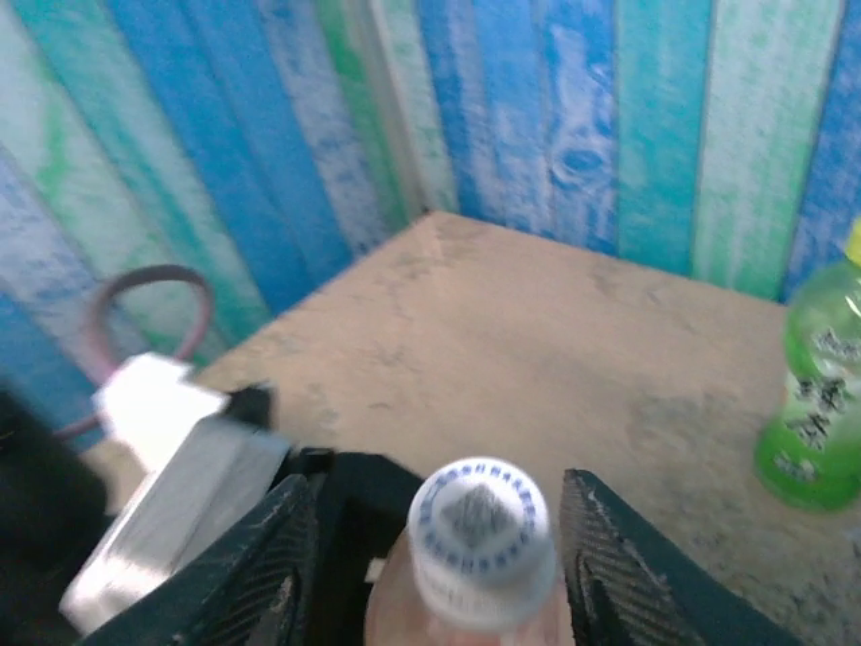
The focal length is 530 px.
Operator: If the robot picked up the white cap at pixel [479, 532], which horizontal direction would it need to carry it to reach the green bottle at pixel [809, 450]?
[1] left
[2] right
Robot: [2] right
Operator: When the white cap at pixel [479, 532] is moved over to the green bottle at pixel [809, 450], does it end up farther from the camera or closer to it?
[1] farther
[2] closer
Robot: [1] farther
